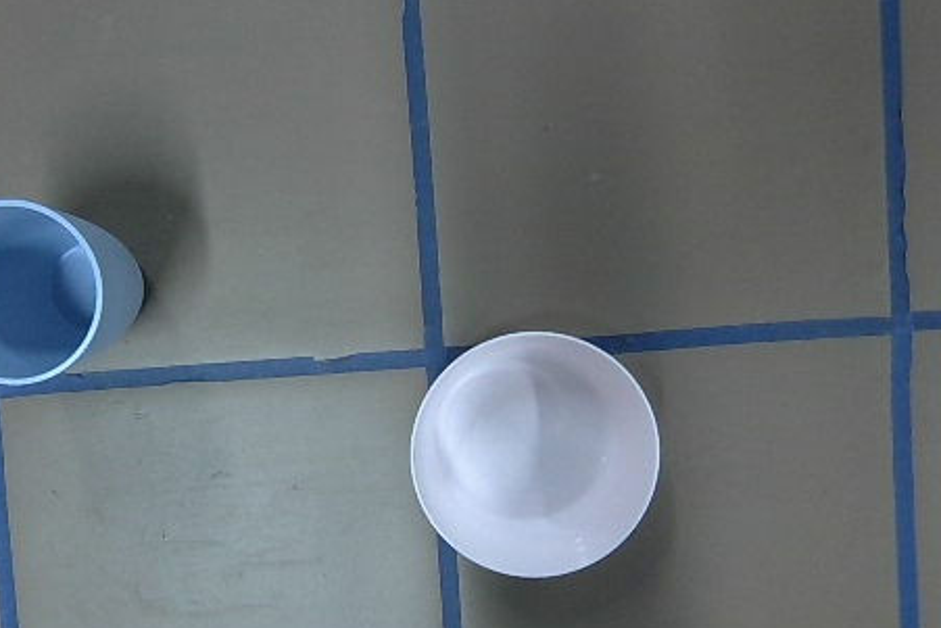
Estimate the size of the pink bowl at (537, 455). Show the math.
True size ≈ 12.2 cm
Edge pixels: (409, 455), (660, 455)
Apparent size = 660 - 409 = 251 px
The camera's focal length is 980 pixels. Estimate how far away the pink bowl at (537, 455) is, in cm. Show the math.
Depth = focal length × true size / apparent size = 980 × 12.2 / 251 = 47.6 cm
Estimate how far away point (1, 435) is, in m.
0.528
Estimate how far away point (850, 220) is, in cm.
49.6
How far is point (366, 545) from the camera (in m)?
0.524
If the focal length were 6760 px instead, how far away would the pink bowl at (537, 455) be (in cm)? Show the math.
Depth = focal length × true size / apparent size = 6760 × 12.2 / 251 = 328.6 cm
